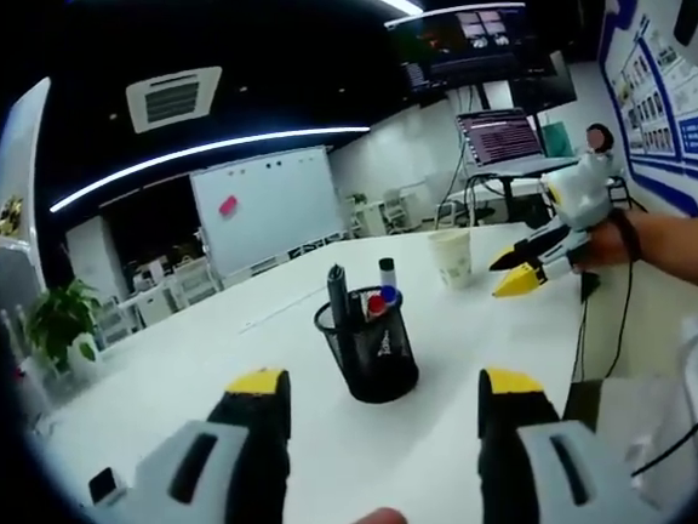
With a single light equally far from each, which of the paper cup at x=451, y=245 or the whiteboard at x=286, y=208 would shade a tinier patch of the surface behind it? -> The paper cup.
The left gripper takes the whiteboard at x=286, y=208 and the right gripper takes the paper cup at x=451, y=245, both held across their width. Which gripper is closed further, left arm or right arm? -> Right arm.
